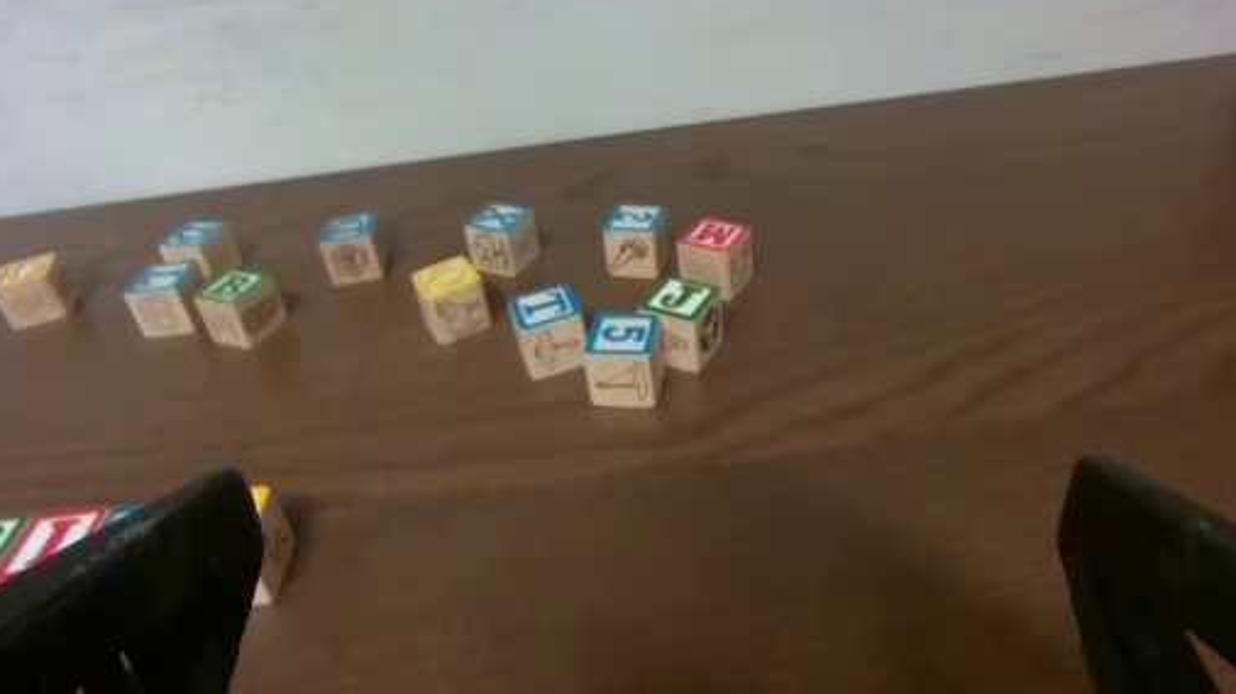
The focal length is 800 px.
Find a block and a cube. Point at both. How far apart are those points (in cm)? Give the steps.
Block: at (545, 311), depth ≈ 37.1 cm
Cube: at (682, 301), depth ≈ 36.8 cm
Difference in the image plane ≈ 6.4 cm
Depth difference = 37.1 − 36.8 = 0.3 cm
Straight-line distance = √(difference in the image plane² + depth difference²) = √(6.4² + 0.3²) = 6.4 cm
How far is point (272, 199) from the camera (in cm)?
58.6
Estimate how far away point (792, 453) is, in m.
0.32
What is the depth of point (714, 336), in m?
0.38
